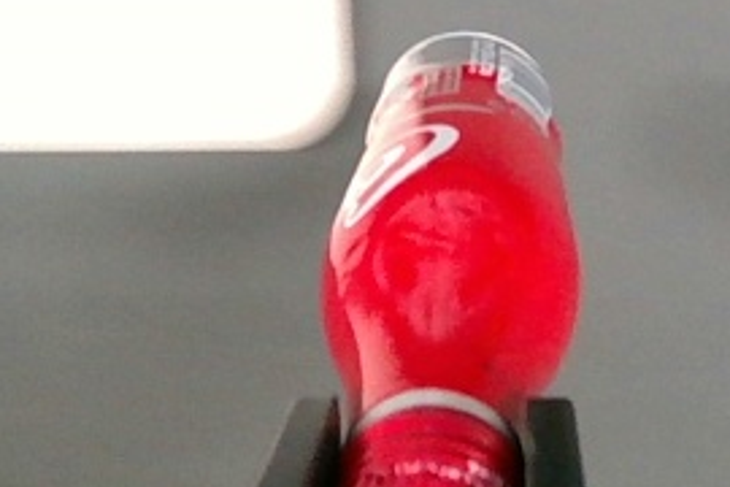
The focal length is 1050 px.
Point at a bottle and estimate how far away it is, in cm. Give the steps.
Location: (450, 288)
Edges: (328, 339), (569, 339)
Size in the image = 569 - 328 = 241 px
Actual size ~ 4.1 cm
Distance = focal length * actual size / size in the image = 1050 * 4.1 / 241 = 17.9 cm
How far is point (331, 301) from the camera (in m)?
0.180
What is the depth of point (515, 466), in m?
0.138
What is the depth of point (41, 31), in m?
0.467
